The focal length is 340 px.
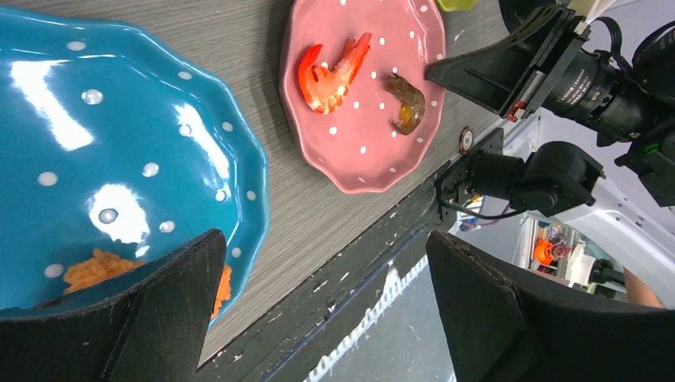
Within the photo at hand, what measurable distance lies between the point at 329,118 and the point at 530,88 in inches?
7.43

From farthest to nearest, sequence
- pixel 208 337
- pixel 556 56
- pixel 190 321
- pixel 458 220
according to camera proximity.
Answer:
pixel 458 220 → pixel 556 56 → pixel 208 337 → pixel 190 321

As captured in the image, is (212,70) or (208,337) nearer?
(212,70)

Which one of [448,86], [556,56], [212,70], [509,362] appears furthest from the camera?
[448,86]

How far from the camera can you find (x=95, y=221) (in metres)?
0.180

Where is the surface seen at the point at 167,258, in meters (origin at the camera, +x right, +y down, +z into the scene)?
(-0.051, 0.020, 0.103)

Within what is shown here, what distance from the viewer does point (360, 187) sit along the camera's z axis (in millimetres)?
300

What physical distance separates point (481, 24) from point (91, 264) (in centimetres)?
49.0

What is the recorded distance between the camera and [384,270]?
1.344 ft

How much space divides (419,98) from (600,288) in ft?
4.341

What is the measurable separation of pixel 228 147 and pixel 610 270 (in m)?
1.451

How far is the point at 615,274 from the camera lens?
3.891 ft

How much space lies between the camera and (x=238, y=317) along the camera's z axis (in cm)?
27.5

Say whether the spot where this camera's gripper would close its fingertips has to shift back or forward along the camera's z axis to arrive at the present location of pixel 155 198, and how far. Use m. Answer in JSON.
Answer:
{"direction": "forward", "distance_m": 0.049}

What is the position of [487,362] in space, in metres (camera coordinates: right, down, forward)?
(0.041, 0.047, 0.094)

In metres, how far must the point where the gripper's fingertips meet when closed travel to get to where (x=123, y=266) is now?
0.113

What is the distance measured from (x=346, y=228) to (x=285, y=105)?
15.1cm

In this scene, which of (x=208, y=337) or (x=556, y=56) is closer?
(x=208, y=337)

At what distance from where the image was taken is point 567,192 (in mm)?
404

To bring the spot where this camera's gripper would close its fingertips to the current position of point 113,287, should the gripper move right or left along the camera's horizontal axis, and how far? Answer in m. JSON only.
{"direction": "left", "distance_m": 0.050}

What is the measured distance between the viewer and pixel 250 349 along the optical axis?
29.1 cm

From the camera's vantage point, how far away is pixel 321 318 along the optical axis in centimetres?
35.0

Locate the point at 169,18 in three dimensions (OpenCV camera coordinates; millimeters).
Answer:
(-94, -97, 191)

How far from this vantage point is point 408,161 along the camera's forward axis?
0.345 m

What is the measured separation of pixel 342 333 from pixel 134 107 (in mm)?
305

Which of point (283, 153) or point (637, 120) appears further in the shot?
point (637, 120)

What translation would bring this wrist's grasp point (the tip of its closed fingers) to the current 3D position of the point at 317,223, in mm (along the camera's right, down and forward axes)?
(-15, 10, 166)
